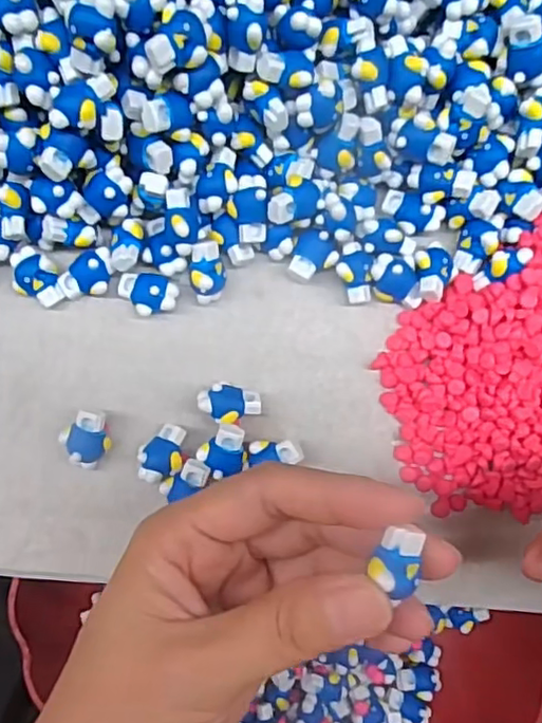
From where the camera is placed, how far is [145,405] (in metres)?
0.231

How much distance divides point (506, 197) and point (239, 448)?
0.420 ft

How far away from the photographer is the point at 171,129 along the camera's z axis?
213 millimetres

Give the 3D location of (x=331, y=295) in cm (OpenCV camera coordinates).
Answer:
(2.2, -2.4, 24.1)

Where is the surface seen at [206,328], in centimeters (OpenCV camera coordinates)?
(-2.4, -1.2, 23.6)

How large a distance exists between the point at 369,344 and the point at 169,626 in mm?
126

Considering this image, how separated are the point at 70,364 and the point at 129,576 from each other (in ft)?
0.301

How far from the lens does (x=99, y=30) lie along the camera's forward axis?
186 millimetres

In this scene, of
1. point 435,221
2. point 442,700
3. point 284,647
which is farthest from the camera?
point 442,700

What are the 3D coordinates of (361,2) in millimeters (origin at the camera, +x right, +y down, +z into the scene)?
(29, -115, 217)

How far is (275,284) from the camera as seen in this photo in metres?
0.242

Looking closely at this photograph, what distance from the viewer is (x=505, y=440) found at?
231mm

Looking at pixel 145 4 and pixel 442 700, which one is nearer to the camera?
pixel 145 4

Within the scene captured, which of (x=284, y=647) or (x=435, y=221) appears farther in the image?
(x=435, y=221)

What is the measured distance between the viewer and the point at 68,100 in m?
0.196

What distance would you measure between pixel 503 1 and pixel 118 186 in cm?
14.4

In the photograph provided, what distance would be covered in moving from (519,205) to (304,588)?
6.08 inches

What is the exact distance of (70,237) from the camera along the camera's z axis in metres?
0.225

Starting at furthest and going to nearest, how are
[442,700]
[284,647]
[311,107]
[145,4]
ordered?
1. [442,700]
2. [311,107]
3. [145,4]
4. [284,647]

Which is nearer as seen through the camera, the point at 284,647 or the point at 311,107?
the point at 284,647

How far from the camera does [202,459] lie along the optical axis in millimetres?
221

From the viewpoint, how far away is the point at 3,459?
22.5 cm

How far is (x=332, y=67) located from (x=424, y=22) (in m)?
0.041
